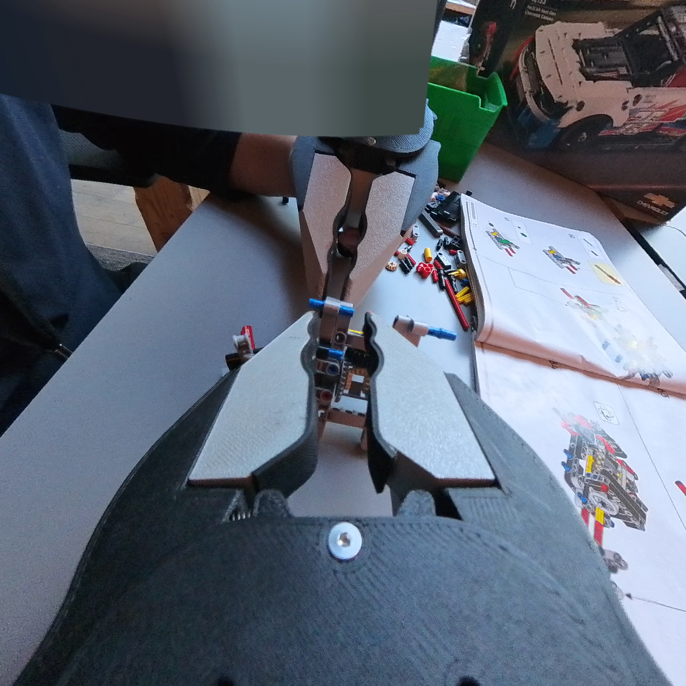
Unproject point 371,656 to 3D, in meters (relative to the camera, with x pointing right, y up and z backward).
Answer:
(0.004, -0.042, -0.038)

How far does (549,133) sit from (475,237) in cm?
38.2

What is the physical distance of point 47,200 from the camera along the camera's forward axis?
205mm

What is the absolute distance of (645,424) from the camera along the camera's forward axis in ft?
0.732

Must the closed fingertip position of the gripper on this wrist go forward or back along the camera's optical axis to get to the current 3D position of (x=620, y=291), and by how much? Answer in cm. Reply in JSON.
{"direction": "forward", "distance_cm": 16.9}

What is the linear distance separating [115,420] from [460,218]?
0.413 m

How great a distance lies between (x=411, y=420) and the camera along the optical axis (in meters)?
0.078

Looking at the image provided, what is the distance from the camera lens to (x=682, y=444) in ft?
0.714

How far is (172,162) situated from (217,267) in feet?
0.491

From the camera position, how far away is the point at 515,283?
0.964ft

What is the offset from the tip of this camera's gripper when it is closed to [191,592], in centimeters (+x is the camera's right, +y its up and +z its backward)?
(-2.3, -5.2, 10.9)

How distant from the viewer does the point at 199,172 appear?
1.009 ft

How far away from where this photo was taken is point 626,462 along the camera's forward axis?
201mm

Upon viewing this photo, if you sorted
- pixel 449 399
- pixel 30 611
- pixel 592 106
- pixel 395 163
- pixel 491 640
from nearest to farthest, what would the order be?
pixel 491 640 → pixel 449 399 → pixel 30 611 → pixel 395 163 → pixel 592 106

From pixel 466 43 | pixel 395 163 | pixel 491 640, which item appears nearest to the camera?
pixel 491 640

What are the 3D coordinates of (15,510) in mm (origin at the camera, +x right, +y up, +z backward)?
(-159, -81, -140)

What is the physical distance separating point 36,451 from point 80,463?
0.025 m

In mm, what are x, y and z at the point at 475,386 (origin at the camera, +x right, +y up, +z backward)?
(104, -34, -226)

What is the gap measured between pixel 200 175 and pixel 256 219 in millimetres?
77

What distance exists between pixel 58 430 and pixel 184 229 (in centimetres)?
20.0

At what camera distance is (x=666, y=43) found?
39.4 cm

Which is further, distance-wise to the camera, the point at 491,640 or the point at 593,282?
the point at 593,282

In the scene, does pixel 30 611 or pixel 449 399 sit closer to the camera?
pixel 449 399

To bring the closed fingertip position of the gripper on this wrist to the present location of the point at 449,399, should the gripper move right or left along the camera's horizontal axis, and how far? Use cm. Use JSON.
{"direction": "right", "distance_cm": 3.2}

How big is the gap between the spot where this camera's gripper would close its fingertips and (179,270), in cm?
17.9

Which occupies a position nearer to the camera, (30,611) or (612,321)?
(30,611)

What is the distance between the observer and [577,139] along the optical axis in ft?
1.633
